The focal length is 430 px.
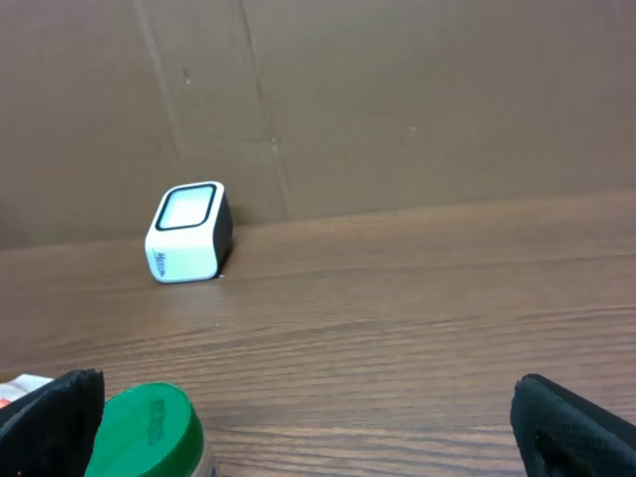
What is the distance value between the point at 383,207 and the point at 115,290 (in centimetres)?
37.8

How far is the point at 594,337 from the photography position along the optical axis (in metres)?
0.34

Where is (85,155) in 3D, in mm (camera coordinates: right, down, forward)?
(-366, -130, 665)

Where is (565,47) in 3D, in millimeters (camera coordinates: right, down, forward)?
(284, -220, 495)

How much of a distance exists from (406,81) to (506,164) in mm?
172

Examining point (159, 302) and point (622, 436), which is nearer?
point (622, 436)

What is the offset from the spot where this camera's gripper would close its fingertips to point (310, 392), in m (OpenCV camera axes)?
(-0.004, 0.087, 0.243)

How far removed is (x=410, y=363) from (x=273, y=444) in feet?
0.41

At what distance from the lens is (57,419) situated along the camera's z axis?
0.257 feet

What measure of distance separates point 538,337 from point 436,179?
0.946 ft

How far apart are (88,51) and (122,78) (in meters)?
0.06

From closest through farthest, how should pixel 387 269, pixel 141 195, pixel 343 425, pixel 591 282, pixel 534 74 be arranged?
pixel 343 425 < pixel 591 282 < pixel 387 269 < pixel 534 74 < pixel 141 195

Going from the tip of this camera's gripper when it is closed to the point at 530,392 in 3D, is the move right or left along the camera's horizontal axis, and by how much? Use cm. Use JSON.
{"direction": "right", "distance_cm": 4.6}

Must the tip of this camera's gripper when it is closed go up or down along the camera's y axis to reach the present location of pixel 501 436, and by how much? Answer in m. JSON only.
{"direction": "down", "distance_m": 0.093}

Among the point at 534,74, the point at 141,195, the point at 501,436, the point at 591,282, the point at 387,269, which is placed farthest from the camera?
the point at 141,195

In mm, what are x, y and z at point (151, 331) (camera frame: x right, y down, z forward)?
(-175, 98, 447)

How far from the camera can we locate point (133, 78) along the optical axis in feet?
1.95

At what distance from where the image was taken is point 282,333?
0.41 metres

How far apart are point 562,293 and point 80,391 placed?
1.345 feet

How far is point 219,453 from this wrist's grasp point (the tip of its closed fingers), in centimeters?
24.6

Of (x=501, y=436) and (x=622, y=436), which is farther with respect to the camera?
(x=501, y=436)

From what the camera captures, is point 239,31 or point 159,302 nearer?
point 159,302

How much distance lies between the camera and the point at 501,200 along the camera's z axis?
23.16 inches

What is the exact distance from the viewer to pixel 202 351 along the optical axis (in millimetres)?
406

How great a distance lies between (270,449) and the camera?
0.30m

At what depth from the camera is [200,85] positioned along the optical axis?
0.58 metres

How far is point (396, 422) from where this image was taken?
301mm
